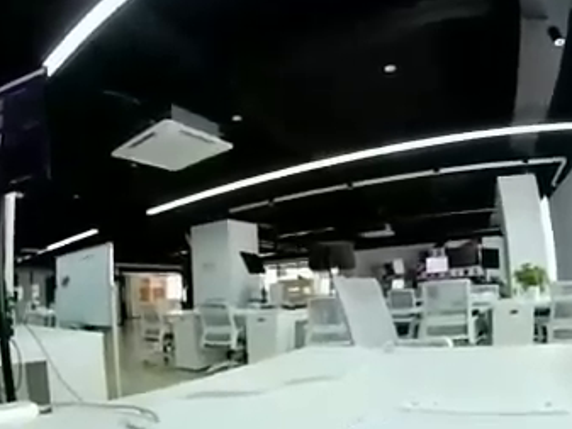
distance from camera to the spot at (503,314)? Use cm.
about 252.1 cm
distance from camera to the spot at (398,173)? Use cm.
about 491.7 cm
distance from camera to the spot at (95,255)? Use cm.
about 231.3 cm
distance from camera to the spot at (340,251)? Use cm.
about 441.6 cm
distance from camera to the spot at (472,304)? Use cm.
about 273.3 cm
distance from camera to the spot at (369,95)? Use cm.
about 341.3 cm
